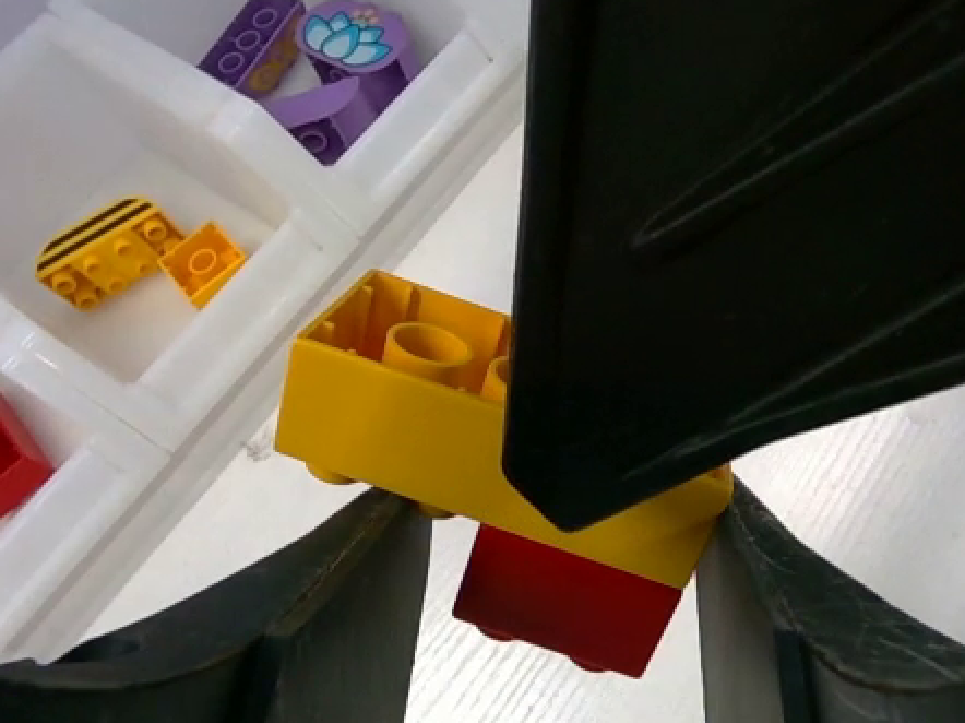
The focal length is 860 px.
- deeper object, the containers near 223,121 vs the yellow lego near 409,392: the containers
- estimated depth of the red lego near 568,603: 12.9 cm
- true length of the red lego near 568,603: 3.1 cm
